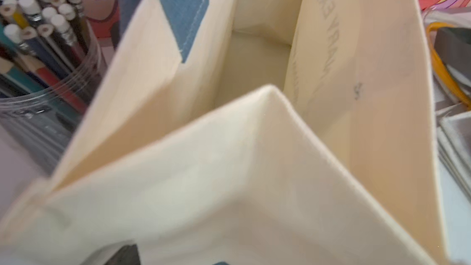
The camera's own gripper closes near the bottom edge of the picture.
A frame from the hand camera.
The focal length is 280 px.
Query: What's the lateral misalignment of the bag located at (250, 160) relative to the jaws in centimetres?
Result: The arm's lateral step to align the jaws with the bag located at (250, 160) is 0.1 cm to the left.
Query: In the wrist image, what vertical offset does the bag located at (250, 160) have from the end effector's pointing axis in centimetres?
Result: In the gripper's frame, the bag located at (250, 160)'s up/down displacement from the approach line is 3.7 cm up.
